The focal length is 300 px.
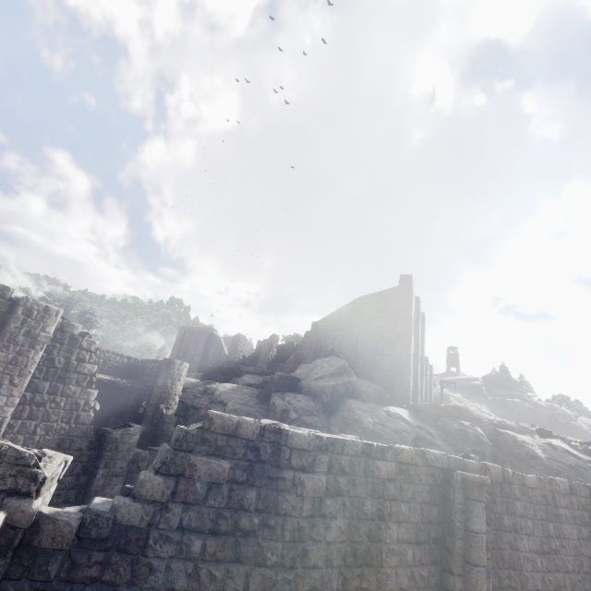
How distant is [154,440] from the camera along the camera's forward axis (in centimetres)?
1891

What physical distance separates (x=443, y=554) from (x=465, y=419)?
1660 centimetres

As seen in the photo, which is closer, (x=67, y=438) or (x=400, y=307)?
(x=67, y=438)

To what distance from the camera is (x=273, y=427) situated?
6363 millimetres

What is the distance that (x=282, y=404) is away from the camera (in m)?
20.0

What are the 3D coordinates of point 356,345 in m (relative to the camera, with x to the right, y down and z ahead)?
(6.06, 4.96, 29.14)

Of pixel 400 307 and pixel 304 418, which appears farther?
pixel 400 307

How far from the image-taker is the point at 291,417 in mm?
18938

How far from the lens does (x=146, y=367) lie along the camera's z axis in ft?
74.4

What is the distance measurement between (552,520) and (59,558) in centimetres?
1302

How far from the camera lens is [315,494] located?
627cm

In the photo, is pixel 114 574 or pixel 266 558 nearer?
pixel 114 574

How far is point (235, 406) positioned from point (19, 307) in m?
14.6

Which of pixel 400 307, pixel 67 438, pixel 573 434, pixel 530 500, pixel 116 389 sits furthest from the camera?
pixel 573 434

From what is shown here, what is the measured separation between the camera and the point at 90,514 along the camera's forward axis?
4.76m

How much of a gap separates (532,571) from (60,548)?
1171 centimetres

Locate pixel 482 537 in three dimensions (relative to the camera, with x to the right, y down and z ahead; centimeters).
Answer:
(455, 590, 720)

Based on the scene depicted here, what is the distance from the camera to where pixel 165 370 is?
20.6 meters

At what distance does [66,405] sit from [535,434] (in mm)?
28223

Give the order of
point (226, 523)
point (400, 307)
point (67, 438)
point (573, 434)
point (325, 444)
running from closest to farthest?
point (226, 523), point (325, 444), point (67, 438), point (400, 307), point (573, 434)

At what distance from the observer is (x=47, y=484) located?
15.3 ft

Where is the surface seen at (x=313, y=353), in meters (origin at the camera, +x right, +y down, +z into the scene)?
(1.86, 5.96, 30.53)

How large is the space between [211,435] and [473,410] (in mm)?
46712
